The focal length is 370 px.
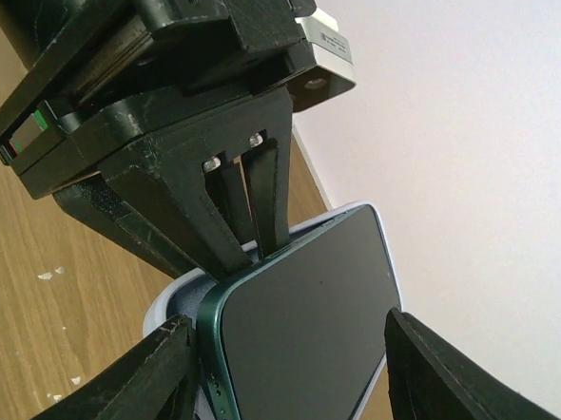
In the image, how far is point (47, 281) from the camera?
11.72 inches

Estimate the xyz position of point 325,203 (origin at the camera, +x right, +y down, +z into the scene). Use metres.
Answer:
(0.072, -0.010, 0.595)

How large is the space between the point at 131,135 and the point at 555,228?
0.467m

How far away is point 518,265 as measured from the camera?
0.434m

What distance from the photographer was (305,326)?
0.394 ft

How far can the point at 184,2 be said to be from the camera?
70 mm

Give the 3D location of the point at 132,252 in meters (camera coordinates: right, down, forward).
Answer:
(-0.049, 0.014, 0.124)

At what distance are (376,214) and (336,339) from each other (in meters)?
0.092

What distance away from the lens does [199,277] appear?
0.377 feet

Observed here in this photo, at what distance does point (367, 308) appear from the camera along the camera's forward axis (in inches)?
6.56

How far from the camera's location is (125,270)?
341mm

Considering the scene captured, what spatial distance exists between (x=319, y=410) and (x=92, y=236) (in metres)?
0.284

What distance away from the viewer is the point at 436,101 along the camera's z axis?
46.8 centimetres

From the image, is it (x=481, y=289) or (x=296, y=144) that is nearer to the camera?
(x=481, y=289)

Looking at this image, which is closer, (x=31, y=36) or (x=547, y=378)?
(x=31, y=36)

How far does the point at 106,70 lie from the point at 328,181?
0.530 meters

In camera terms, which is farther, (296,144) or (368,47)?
(296,144)

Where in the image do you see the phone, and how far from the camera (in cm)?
[307, 319], 12.2 cm
